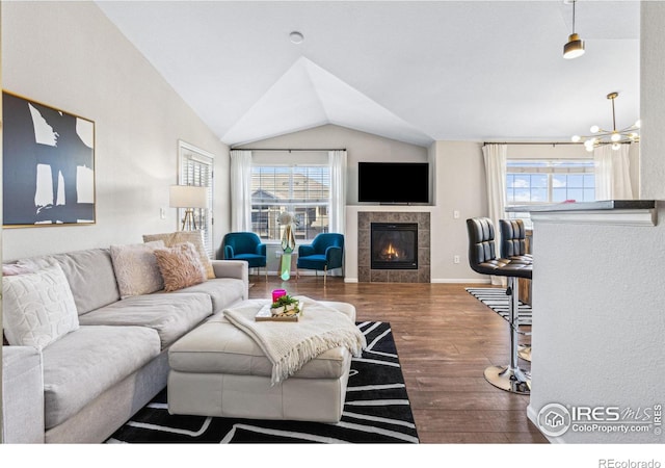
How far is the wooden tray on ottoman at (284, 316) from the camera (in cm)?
224.0
